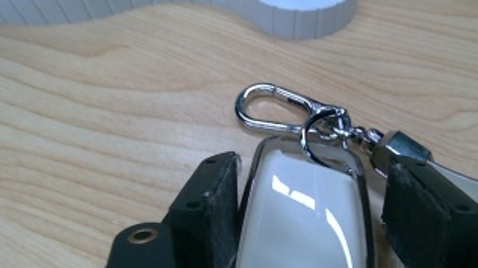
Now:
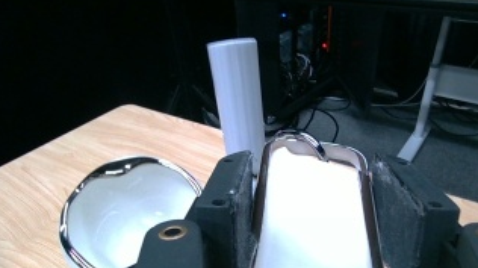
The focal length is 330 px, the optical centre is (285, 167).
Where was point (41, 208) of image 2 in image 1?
out of view
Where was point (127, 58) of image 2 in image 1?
out of view
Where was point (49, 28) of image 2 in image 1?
out of view
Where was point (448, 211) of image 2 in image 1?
on the gripper
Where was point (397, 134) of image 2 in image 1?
out of view
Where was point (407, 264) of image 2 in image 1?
on the gripper
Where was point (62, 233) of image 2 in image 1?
out of view
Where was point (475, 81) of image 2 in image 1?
out of view
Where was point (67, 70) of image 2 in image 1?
out of view
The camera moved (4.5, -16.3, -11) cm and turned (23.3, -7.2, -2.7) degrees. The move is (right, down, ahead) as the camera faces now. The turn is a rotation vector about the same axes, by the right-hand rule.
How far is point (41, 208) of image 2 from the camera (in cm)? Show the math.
In image 1: out of view, so can't triangulate
Depth by eye: about 45.1 cm
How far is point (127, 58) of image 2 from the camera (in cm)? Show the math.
In image 1: out of view, so can't triangulate
Depth by eye: about 124.2 cm
